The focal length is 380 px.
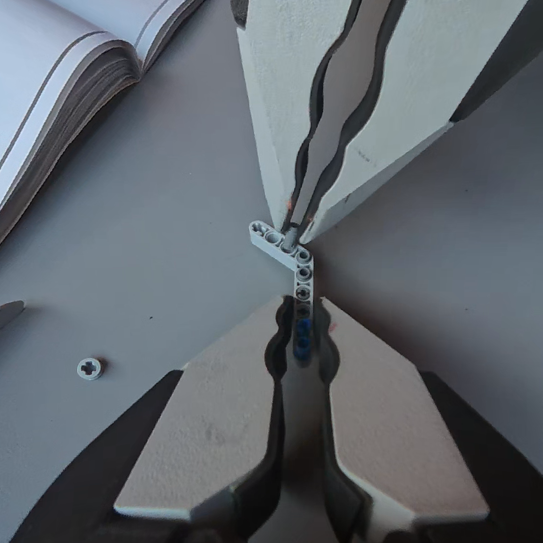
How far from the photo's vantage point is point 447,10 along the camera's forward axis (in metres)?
0.094

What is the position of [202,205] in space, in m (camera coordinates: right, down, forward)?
(-0.028, -0.026, 0.174)

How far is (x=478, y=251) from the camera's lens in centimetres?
18.5

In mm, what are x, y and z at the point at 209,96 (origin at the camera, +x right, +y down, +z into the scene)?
(-27, -79, 199)

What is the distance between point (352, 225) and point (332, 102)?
0.071m

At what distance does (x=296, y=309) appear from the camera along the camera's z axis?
0.460 ft

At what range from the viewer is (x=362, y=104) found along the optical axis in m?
0.120

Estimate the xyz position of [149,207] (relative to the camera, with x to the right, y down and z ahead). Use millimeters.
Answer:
(-49, -24, 169)

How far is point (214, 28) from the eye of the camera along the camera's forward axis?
0.217 m

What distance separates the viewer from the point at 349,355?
0.097 m

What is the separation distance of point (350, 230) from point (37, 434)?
14.6 centimetres

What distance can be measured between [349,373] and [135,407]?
1.98 inches

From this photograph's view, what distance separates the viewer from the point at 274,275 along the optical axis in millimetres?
164

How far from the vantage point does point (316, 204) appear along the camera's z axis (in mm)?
131

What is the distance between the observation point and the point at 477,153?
0.696 ft
